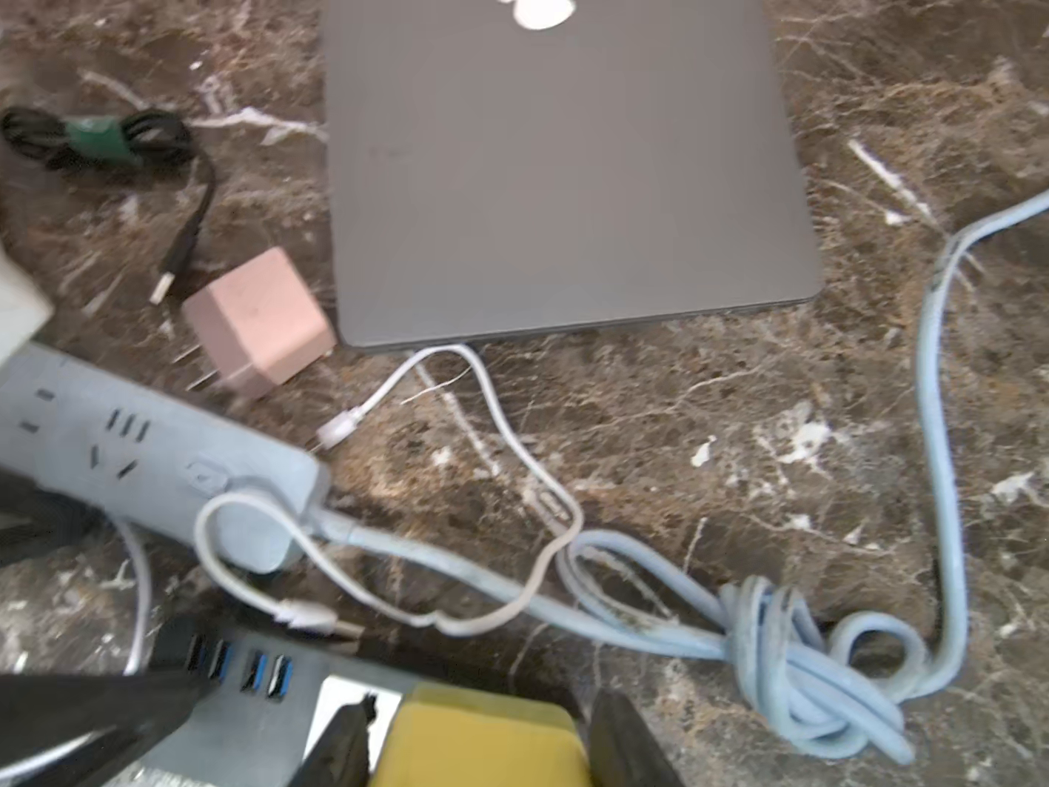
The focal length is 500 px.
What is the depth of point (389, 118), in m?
0.23
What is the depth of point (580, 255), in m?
0.22
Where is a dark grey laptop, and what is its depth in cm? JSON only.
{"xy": [569, 180], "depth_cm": 22.4}
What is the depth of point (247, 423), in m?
0.22
